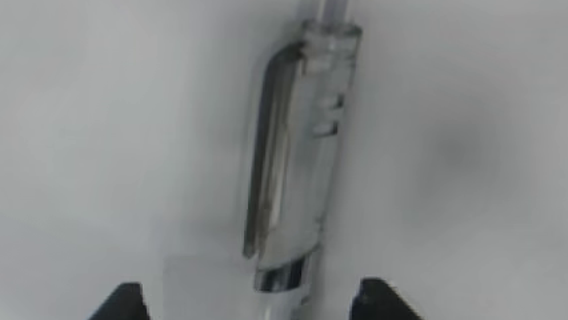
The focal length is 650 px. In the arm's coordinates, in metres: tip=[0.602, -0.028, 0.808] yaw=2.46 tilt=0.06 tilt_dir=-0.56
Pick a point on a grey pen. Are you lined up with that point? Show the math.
Grey pen: pixel (291, 268)
Going straight down, the gripper lands at: (245, 271)
Error right in the image ≈ 0.009 m
Error up in the image ≈ 0.003 m
Image right, in the arm's axes = (cos(yaw), sin(yaw)) = (cos(2.46), sin(2.46)) = (-0.777, 0.630)
Image up, in the arm's axes = (-sin(yaw), cos(yaw)) = (-0.630, -0.777)
Move = error right × image right + error up × image up = 0.009 × (-0.777, 0.630) + 0.003 × (-0.630, -0.777) = (-0.009, 0.003) m
Goal = tip + move = (0.602, -0.028) + (-0.009, 0.003) = (0.593, -0.025) m
Distance to move = √((-0.009)² + 0.003²) = 0.009 m
Lined up (within 0.02 m)? 0.009 < 0.02, so yes
